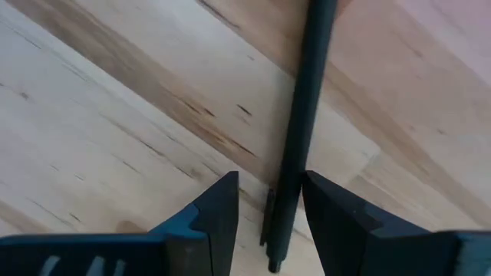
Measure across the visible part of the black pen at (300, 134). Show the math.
Actual size ~ 1.0 cm
Edges: (287, 132), (311, 137)
Apparent size = sqrt((311 - 287)**2 + (137 - 132)**2) = 25 px
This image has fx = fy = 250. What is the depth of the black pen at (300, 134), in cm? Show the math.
Depth = focal length * actual size / apparent size = 250 * 1.0 / 25 = 10.0 cm
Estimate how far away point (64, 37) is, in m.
0.10
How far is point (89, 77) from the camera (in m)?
0.10
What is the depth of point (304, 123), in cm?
10.2
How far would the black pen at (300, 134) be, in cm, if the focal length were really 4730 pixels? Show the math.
Depth = focal length * actual size / apparent size = 4730 * 1.0 / 25 = 189.2 cm
